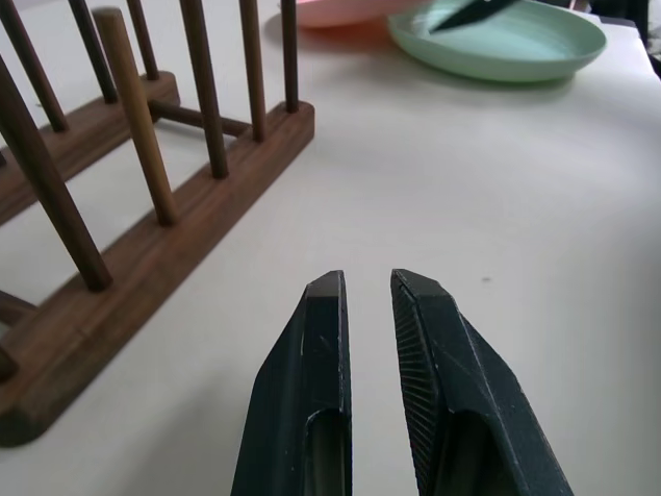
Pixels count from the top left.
Estimate the camera's range to point [320, 345]. Tell me briefly.
Point [320, 345] is at a depth of 2.7 inches.
Estimate depth: point [138, 87]. Tell me briefly.
Point [138, 87] has a depth from the camera of 5.5 inches.
Measure how far point [461, 125] and point [320, 345] are from each other. Tell me briefly.
Measured in 3D, the distance from point [461, 125] to point [320, 345] is 10.3 inches.
From the camera, how far is point [482, 262]? Tell me briefly.
In this image, the depth of point [482, 262] is roughly 7.7 inches.
Tell me the distance from the viewpoint to point [208, 95]. Tell me briefly.
In this image, the depth of point [208, 95] is roughly 6.8 inches.
Could you estimate how far point [209, 397] is from the camera? Tell me briefly.
Measured from the camera, point [209, 397] is 5.8 inches away.
Of point [240, 274] and point [461, 125], which has the smaller depth? Tell me briefly.
Comparing point [240, 274] with point [461, 125], the nearer to the camera is point [240, 274].
Point [209, 397] to point [482, 262], how far? Tell me briefly.
Point [209, 397] and point [482, 262] are 5.3 inches apart.
